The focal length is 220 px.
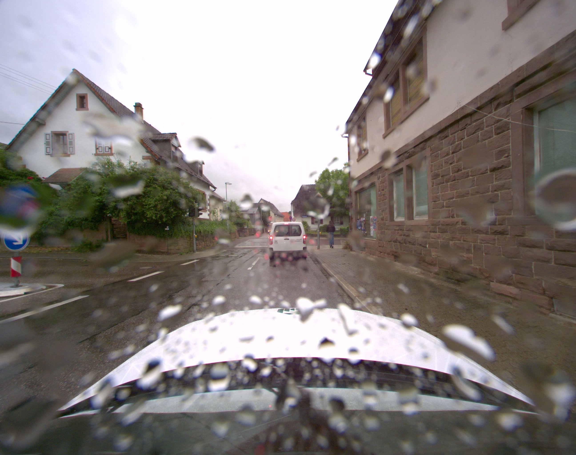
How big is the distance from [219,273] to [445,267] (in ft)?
21.3

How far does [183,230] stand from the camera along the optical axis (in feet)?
43.2

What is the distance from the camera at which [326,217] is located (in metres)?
38.7

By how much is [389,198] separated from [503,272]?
14.3 ft

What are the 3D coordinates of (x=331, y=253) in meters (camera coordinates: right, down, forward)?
(2.07, 1.40, 11.21)

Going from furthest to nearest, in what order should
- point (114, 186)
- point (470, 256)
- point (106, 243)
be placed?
1. point (106, 243)
2. point (114, 186)
3. point (470, 256)

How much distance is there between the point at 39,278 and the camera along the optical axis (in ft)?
18.5

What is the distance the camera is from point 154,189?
11.6 m

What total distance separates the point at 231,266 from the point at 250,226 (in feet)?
122

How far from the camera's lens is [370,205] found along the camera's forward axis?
9.72 metres

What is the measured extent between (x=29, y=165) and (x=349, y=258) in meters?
21.1

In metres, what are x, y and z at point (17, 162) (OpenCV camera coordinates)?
(-16.32, -3.72, 12.79)

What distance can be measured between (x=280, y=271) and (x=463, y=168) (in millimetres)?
7343

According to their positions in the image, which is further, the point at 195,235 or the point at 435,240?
the point at 195,235

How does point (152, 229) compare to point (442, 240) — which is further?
point (152, 229)

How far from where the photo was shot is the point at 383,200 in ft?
26.2

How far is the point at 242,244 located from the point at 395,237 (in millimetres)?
15192

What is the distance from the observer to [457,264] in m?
4.57

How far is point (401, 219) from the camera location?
23.6ft

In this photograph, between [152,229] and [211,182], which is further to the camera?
[211,182]

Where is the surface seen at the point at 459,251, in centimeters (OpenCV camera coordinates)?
(349, 52, 449)

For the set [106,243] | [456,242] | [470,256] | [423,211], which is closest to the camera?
[470,256]

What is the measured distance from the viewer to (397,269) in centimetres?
650
